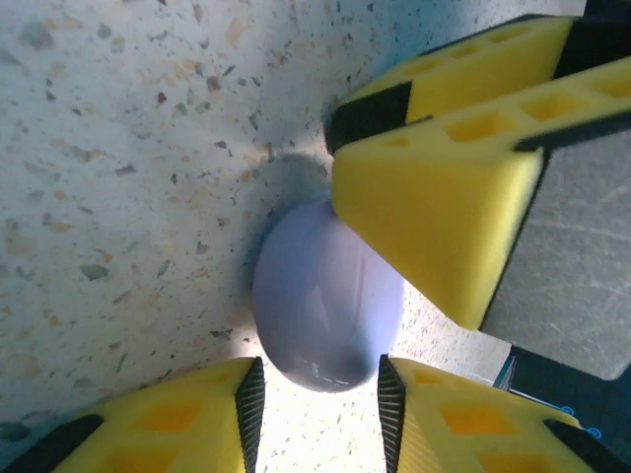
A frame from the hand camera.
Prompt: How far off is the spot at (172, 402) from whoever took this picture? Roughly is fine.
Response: Approx. 7 cm

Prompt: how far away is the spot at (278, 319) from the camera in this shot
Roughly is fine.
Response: Approx. 8 cm

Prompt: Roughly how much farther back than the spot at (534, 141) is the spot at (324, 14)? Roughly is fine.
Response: Approx. 4 cm

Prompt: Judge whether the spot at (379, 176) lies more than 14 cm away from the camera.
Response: No

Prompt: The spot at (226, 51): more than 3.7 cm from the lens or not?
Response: Yes

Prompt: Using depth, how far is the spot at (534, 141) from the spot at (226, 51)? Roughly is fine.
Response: Approx. 6 cm

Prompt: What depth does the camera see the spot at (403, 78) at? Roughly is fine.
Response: Approx. 10 cm

